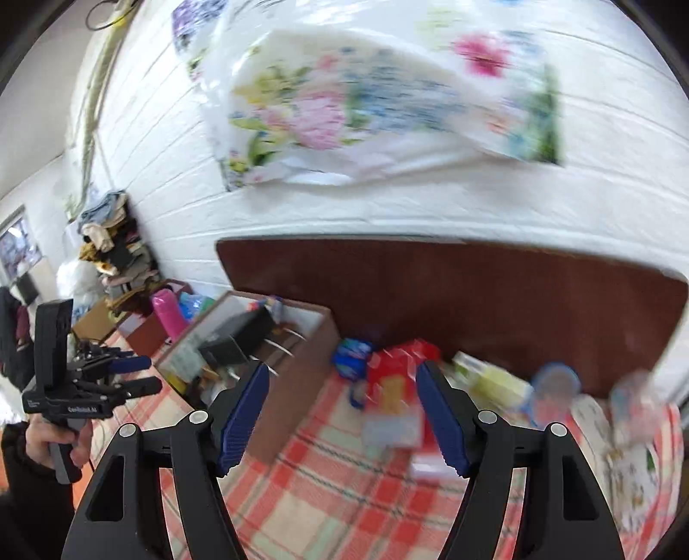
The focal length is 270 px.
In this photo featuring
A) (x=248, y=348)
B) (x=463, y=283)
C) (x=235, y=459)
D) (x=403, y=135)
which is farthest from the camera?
(x=248, y=348)

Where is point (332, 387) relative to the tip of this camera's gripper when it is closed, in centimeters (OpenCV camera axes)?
(-2.1, 13.2, 32.7)

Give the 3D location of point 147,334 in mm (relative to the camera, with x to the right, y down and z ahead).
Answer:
(-607, 129, 653)

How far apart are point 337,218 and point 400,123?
0.167 meters

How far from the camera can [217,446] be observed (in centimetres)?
6.0

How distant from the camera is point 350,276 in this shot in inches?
15.00

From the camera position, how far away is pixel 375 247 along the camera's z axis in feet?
1.088

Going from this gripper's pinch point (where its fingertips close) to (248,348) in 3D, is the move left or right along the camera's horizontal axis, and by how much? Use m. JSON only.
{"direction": "left", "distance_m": 0.143}

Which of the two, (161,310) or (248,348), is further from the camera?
(161,310)

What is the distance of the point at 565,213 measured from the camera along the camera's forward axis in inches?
8.10

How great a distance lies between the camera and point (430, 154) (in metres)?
0.226

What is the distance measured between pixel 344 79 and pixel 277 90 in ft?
0.246

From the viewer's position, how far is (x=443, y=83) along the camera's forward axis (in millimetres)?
156

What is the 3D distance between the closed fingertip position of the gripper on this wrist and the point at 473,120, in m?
0.212

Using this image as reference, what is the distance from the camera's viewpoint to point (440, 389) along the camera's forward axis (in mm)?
86

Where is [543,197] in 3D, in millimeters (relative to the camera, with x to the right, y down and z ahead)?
(213, -102, 211)

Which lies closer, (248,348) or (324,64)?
(324,64)

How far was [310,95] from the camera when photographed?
0.208 metres

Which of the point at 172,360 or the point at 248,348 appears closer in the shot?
the point at 248,348

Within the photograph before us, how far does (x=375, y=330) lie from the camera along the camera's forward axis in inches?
16.40

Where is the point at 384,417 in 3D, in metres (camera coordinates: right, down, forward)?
(0.051, 0.156, 0.305)

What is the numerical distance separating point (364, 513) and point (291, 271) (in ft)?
1.280

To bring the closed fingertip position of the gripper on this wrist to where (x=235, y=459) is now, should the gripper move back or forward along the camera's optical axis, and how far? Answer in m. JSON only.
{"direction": "back", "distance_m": 0.064}

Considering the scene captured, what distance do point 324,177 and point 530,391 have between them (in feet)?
1.283

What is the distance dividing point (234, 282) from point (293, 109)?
42.0 cm

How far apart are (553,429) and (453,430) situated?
0.035 meters

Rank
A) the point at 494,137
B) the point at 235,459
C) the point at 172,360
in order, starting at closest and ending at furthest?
the point at 235,459, the point at 494,137, the point at 172,360
